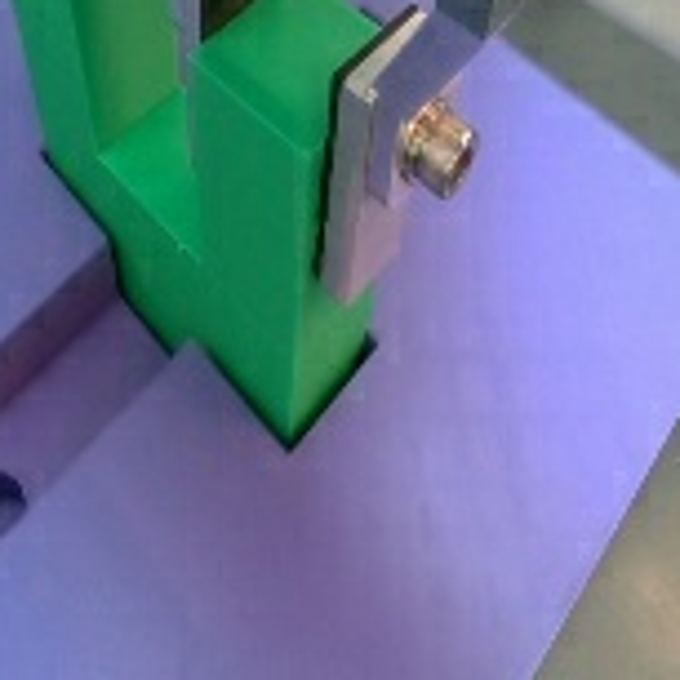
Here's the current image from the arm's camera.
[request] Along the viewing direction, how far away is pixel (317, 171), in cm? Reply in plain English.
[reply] The distance from the camera to pixel (317, 171) is 12.7 cm.
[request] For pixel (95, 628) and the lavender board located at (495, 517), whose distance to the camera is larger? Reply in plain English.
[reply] Of pixel (95, 628) and the lavender board located at (495, 517), the one with the larger depth is the lavender board located at (495, 517).
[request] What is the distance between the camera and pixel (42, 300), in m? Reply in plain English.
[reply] The distance from the camera to pixel (42, 300) is 0.176 m.
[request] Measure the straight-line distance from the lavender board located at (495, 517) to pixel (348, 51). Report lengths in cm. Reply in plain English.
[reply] A straight line from the lavender board located at (495, 517) to pixel (348, 51) would be 8.6 cm long.
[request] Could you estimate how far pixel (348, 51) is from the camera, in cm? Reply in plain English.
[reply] From the lens, pixel (348, 51) is about 13.4 cm away.
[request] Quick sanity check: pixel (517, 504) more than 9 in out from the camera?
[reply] No.
